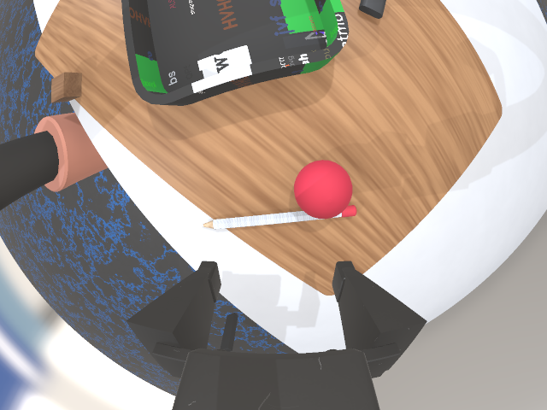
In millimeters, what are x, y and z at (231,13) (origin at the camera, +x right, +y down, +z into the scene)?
(-32, -146, 114)

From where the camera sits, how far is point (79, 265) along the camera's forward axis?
1.34m

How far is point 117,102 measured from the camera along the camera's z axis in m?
0.14

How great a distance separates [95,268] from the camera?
52.59 inches

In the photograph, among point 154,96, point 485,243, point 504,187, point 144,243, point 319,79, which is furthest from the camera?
point 144,243

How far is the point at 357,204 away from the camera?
17.9 centimetres

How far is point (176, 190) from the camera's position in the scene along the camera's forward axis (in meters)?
0.18

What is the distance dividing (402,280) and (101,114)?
0.38 metres

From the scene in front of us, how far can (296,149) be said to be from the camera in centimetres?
16.1

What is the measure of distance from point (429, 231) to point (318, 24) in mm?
228

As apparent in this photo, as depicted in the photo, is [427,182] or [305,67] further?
[427,182]

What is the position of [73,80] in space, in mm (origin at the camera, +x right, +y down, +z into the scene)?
(-196, -122, 117)

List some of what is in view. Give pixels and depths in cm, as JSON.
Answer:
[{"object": "block", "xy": [67, 88], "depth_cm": 11.3}, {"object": "ball", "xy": [323, 189], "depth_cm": 13.1}, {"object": "pencil", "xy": [271, 219], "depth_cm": 17.6}]

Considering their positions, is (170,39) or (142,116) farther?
(142,116)

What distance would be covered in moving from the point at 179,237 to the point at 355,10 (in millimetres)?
260

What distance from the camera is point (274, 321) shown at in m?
0.25

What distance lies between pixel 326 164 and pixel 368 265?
133 millimetres

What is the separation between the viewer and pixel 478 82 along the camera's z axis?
12.2 centimetres
